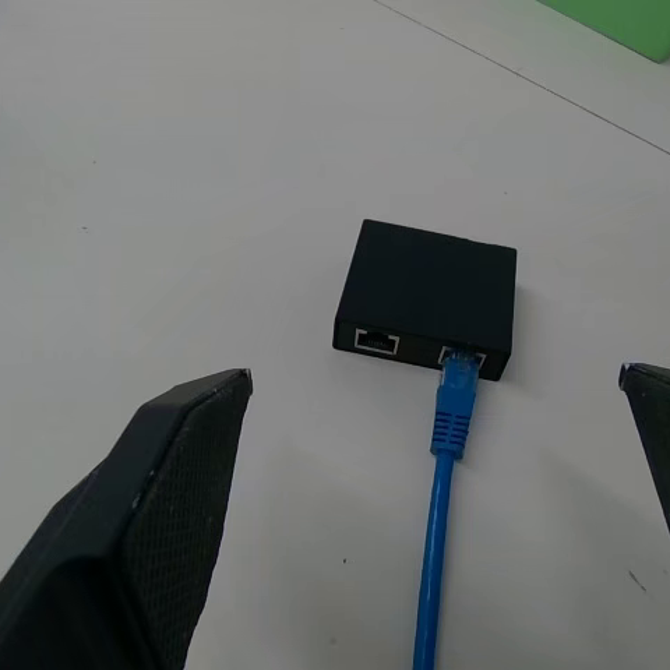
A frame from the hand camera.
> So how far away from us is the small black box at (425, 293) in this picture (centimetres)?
16.5 centimetres.
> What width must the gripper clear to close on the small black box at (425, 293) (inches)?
2.0 inches.
